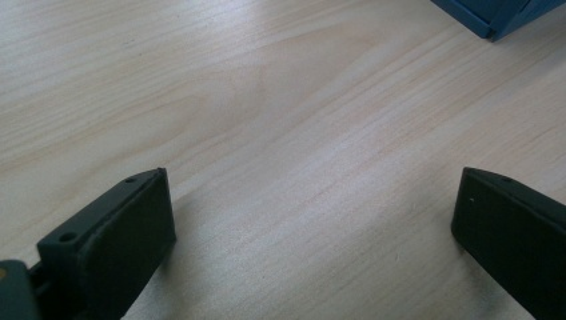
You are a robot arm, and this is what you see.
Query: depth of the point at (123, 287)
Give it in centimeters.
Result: about 6 cm
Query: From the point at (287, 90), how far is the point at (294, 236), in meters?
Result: about 0.06 m
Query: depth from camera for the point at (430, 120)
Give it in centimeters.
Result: about 12 cm
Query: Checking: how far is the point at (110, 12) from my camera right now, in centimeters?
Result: about 15 cm
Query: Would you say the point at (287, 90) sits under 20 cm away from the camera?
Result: yes
